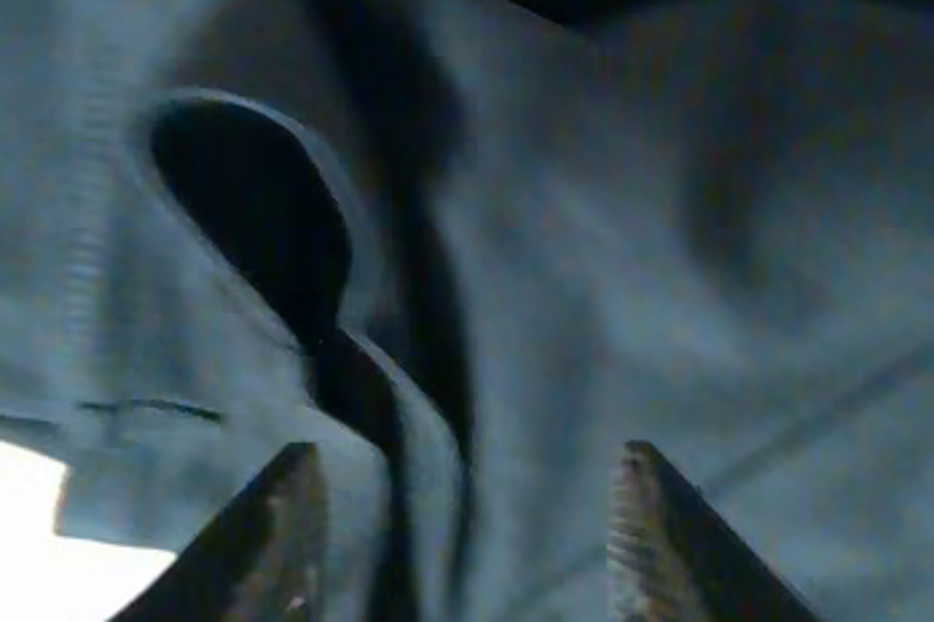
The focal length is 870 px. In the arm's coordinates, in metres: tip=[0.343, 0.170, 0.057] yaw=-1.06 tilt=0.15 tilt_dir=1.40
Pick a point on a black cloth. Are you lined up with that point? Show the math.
Black cloth: at (468, 97)
Going straight down, the gripper lands at: (514, 273)
Error right in the picture ~ -0.008 m
Error up in the picture ~ 0.032 m
Picture right, in the arm's axes = (cos(yaw), sin(yaw)) = (cos(-1.06), sin(-1.06)) = (0.489, -0.872)
Picture up, in the arm's axes = (-sin(yaw), cos(yaw)) = (0.872, 0.489)
Move = error right * picture right + error up * picture up = -0.008 * (0.489, -0.872) + 0.032 * (0.872, 0.489) = (0.024, 0.023) m
Target = tip + move = (0.343, 0.170) + (0.024, 0.023) = (0.367, 0.193) m
Distance to move = sqrt(0.024**2 + 0.023**2) = 0.033 m
Lined up (within 0.02 m)? 0.033 >= 0.02, so no
